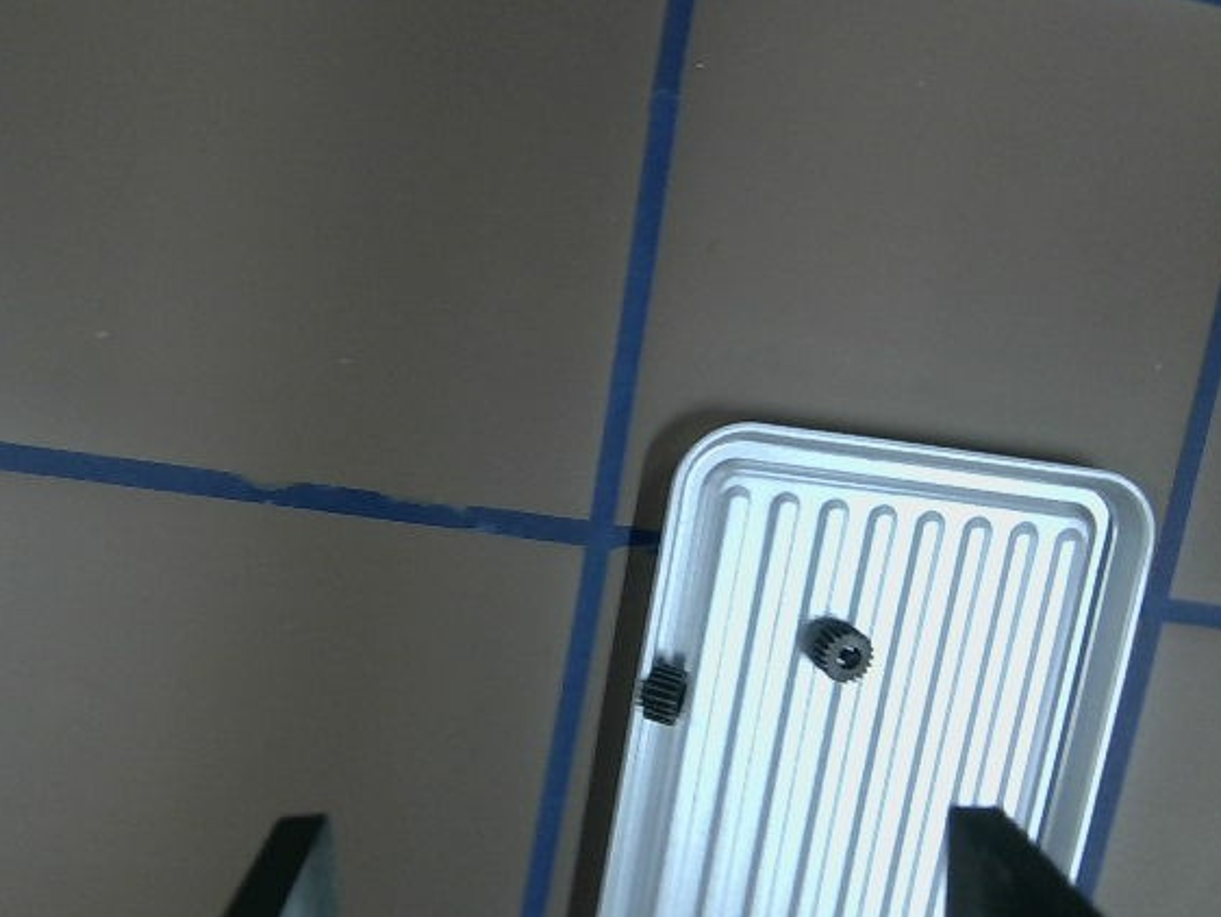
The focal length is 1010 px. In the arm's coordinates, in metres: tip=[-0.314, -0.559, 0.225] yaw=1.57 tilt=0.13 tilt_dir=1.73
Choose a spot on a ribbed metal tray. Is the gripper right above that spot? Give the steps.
Ribbed metal tray: pixel (778, 848)
Going straight down, the gripper lands at: (516, 568)
Gap right in the picture ≈ 0.104 m
Gap up in the picture ≈ -0.122 m
Picture right, in the arm's axes = (cos(yaw), sin(yaw)) = (cos(1.57), sin(1.57)) = (0.001, 1.000)
Picture up, in the arm's axes = (-sin(yaw), cos(yaw)) = (-1.000, 0.001)
Move = gap right × picture right + gap up × picture up = 0.104 × (0.001, 1.000) + (-0.122) × (-1.000, 0.001) = (0.122, 0.104) m
New position = tip + move = (-0.314, -0.559) + (0.122, 0.104) = (-0.192, -0.455) m
Length of the move = √(0.122² + 0.104²) = 0.160 m
Lined up (within 0.02 m)? 0.160 ≥ 0.02, so no
